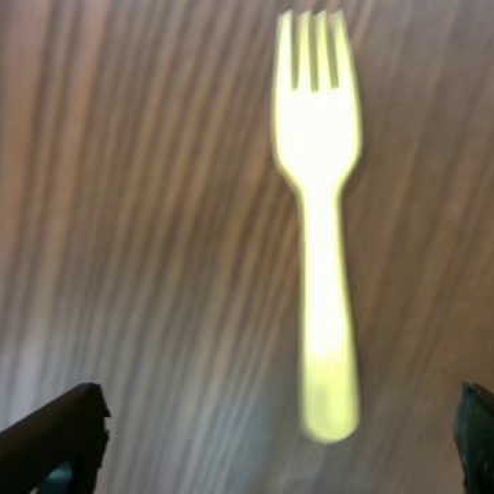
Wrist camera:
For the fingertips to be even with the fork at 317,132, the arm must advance sixty-eight millimetres.
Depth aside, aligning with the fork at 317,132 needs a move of eleven millimetres right and forty-four millimetres up.
